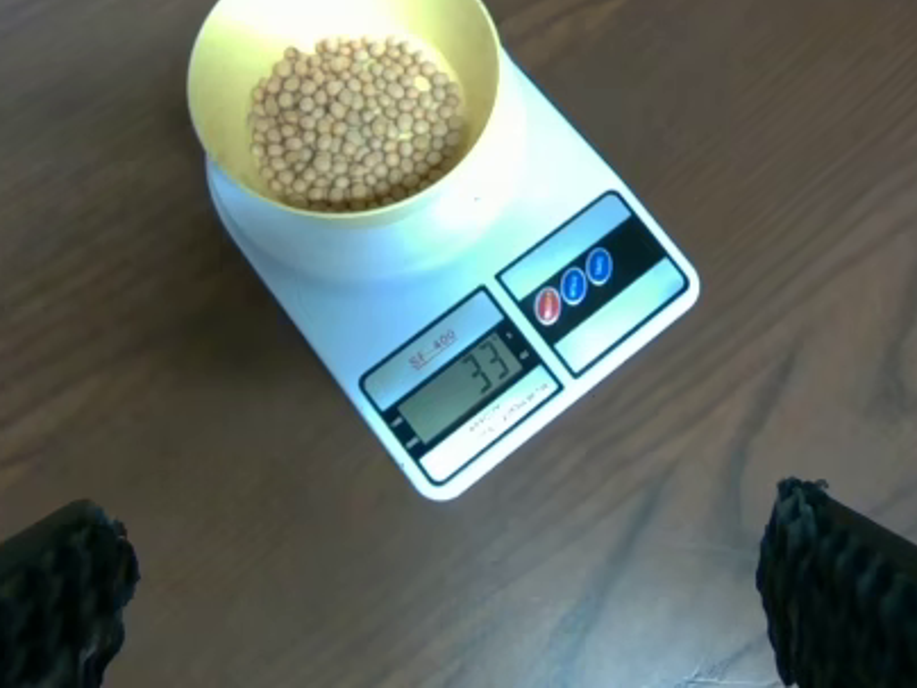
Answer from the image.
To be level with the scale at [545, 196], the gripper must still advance 240 millimetres.
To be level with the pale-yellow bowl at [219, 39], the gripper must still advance 229 millimetres.
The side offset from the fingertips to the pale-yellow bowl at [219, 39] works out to 89 millimetres to the left.
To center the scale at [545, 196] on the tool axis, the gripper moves 45 millimetres to the right and 39 millimetres down.
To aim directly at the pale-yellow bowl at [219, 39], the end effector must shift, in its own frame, up.
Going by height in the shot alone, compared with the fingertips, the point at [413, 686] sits lower.
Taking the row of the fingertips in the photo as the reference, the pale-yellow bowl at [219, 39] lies above it.
